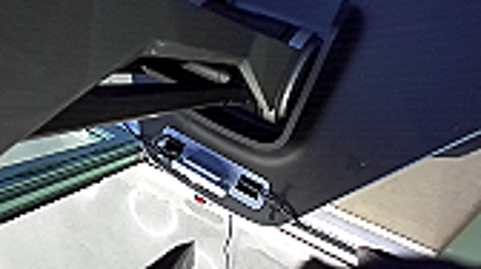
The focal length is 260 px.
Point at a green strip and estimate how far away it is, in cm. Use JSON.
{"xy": [64, 178], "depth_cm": 68.7}
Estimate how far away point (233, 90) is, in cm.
27.4
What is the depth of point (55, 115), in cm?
12.8
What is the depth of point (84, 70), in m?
0.112
